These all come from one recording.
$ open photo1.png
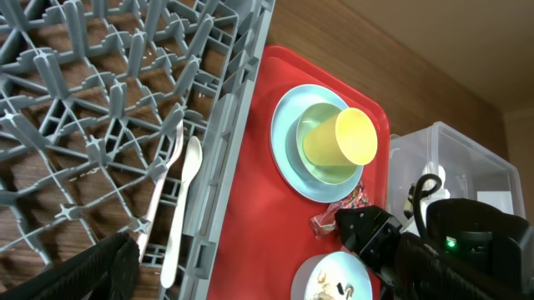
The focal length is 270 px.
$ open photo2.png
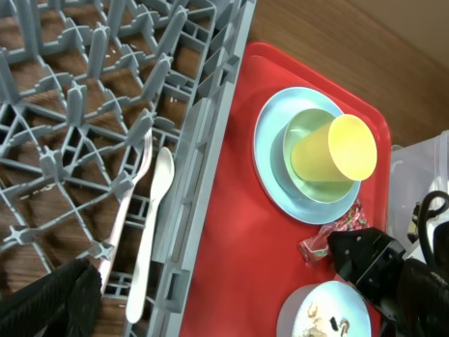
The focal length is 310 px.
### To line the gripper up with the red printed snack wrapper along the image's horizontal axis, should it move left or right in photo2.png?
Right.

